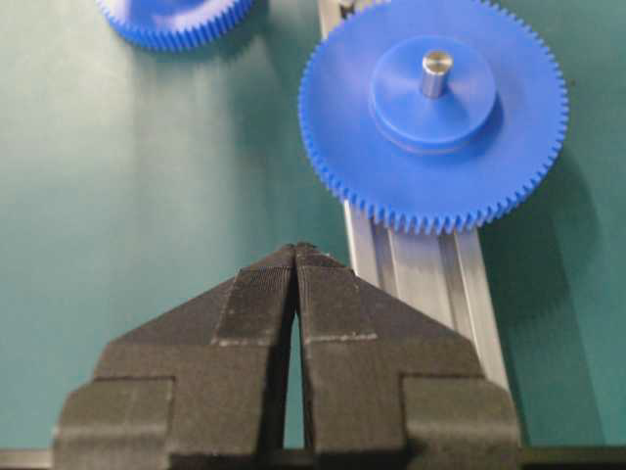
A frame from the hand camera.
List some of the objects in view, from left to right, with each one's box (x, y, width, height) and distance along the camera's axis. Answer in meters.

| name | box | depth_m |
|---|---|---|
| blue plastic gear | [96, 0, 157, 52] | 0.357 |
| blue plastic gear | [298, 0, 270, 233] | 0.274 |
| aluminum rail | [318, 0, 191, 389] | 0.289 |
| metal shaft | [421, 51, 32, 48] | 0.258 |

